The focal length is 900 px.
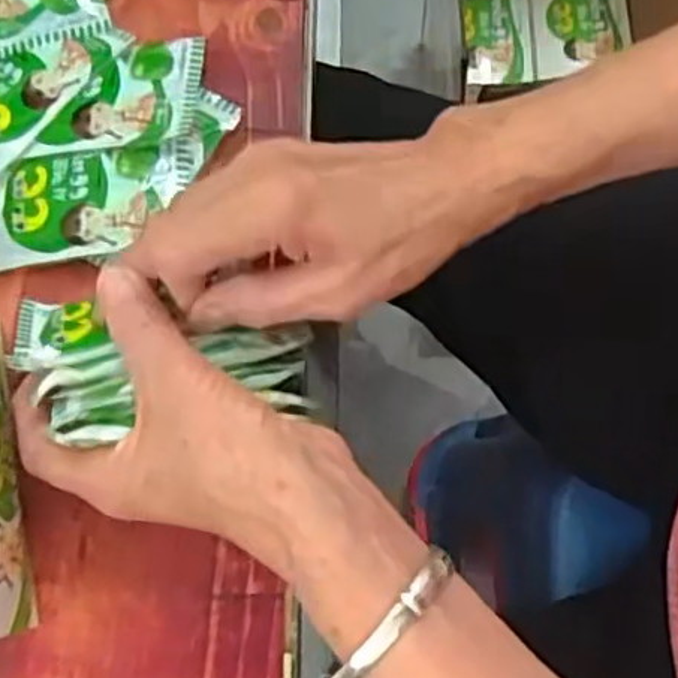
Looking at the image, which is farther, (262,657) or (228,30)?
(228,30)

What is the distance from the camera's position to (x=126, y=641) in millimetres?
398

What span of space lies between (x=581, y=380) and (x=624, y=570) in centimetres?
12.0

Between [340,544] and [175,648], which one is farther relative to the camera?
[175,648]

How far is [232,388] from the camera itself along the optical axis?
327 millimetres

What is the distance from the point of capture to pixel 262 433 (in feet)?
1.027

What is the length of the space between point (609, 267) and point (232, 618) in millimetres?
241

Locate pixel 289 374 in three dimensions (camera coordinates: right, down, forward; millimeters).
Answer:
(-20, 14, 361)

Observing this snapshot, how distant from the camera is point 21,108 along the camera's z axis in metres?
0.443

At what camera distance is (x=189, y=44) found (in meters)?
0.449

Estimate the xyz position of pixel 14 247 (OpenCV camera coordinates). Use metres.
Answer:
(-0.156, -0.044, 0.430)

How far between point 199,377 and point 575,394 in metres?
0.217

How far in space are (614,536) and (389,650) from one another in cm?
26.4

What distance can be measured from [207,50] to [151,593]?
0.874ft

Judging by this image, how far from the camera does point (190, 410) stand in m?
0.319

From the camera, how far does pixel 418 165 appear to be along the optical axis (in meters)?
0.340

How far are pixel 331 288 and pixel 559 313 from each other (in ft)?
0.519

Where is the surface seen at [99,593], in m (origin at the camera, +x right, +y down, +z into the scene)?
(-0.105, 0.111, 0.402)

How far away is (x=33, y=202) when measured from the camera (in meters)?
0.433

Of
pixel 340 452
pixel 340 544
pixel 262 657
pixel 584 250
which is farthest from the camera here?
pixel 584 250

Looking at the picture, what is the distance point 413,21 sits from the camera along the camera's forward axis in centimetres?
115.4

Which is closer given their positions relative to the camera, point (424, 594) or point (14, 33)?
point (424, 594)

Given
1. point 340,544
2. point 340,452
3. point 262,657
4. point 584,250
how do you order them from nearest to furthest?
point 340,544 < point 340,452 < point 262,657 < point 584,250
